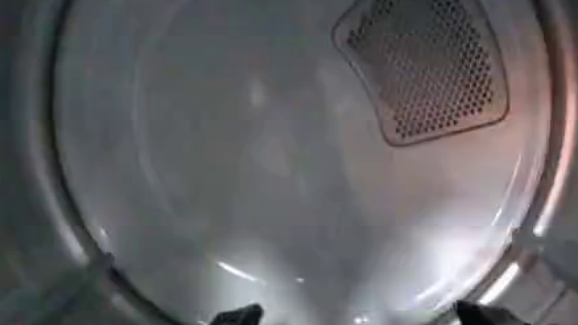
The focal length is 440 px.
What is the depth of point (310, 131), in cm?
55.9
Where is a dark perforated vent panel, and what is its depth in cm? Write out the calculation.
Location: (422, 45)
Edge pixels: (363, 80), (484, 15)
Apparent size = √((484 − 363)² + (80 − 15)²) = 137 px
True size ≈ 16.1 cm
Depth = focal length × true size ÷ apparent size = 440 × 16.1 ÷ 137 = 51.7 cm
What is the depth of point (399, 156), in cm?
56.4
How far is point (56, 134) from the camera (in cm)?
50.5
